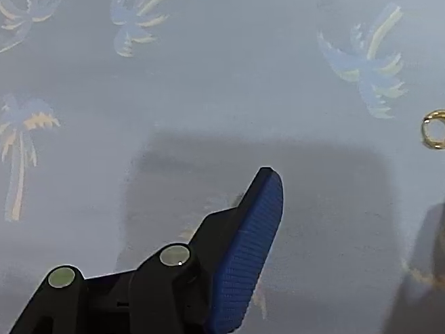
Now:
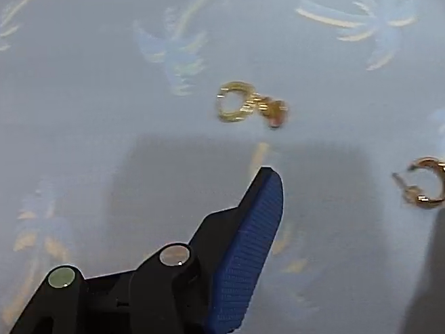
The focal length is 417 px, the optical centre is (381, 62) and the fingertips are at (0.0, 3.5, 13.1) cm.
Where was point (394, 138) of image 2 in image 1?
out of view
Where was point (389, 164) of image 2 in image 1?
out of view
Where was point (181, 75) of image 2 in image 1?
[380, 97]
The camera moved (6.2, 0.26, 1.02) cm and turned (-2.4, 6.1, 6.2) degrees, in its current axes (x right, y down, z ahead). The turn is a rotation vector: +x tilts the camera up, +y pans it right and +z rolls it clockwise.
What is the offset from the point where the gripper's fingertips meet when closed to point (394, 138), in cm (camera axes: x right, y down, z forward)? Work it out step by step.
Same point in image 1: out of view, so can't triangulate
Estimated depth: about 15.0 cm
Right of the camera = (x - centre x) * depth / focal length = (394 - 381) * 15.0 / 417 = 0.5 cm
Down from the camera = (y - centre y) * depth / focal length = (138 - 62) * 15.0 / 417 = 2.7 cm
From the fingertips = (right, down, depth) - fingertips = (0.5, 2.7, 15.0) - (0.0, 3.5, 13.1) = (0.5, -0.8, 1.9) cm
Is that point where the fingertips would close? no
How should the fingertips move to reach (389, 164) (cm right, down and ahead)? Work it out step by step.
Same point in image 1: out of view, so can't triangulate
Estimated depth: about 14.4 cm
Right of the camera = (x - centre x) * depth / focal length = (389 - 381) * 14.4 / 417 = 0.3 cm
Down from the camera = (y - centre y) * depth / focal length = (164 - 62) * 14.4 / 417 = 3.5 cm
From the fingertips = (right, down, depth) - fingertips = (0.3, 3.5, 14.4) - (0.0, 3.5, 13.1) = (0.3, 0.0, 1.3) cm
Is that point where the fingertips would close? maybe
